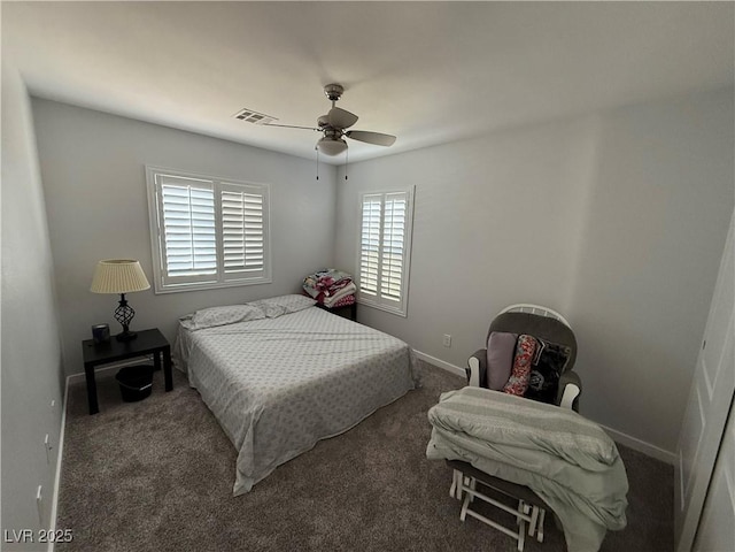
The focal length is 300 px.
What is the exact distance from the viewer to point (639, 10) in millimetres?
1208

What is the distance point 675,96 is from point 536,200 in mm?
970

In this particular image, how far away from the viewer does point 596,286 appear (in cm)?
229

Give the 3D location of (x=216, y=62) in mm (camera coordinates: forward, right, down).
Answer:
(1741, -885, -1248)

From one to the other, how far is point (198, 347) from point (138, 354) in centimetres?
44

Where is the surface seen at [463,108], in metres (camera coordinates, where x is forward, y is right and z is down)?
(2.25, 0.73, -1.26)

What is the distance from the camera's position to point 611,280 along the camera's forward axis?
7.25ft

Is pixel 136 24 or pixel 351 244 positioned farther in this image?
pixel 351 244

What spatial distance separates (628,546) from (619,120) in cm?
261

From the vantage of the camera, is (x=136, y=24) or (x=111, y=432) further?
(x=111, y=432)

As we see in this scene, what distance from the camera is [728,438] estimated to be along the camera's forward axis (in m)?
1.18

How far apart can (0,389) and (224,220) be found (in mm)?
2665

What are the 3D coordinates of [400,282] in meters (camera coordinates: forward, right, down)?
(3.66, 0.40, 0.08)

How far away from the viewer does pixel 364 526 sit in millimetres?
1575

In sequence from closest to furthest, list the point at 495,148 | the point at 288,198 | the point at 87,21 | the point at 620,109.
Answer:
the point at 87,21, the point at 620,109, the point at 495,148, the point at 288,198

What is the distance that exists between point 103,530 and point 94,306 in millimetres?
1994

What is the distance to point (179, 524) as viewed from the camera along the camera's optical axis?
153 centimetres

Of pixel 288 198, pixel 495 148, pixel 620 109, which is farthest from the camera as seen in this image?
pixel 288 198

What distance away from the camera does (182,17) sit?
1.37m

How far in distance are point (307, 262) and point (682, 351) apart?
12.5 ft

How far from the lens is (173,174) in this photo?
3.02 meters

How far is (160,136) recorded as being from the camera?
2.91 meters
